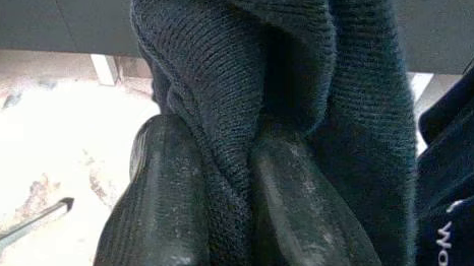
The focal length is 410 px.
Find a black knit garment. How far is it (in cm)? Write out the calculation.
Position in the image: (254, 23)
Edge pixels: (189, 126), (405, 76)
Size in the image = sqrt((405 - 189)^2 + (126 - 76)^2) = 222 px
Real size ≈ 3.9 cm
Depth = focal length * real size / size in the image = 410 * 3.9 / 222 = 7.2 cm
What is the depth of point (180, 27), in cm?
7.6
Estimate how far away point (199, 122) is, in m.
0.079
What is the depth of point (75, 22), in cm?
77.5
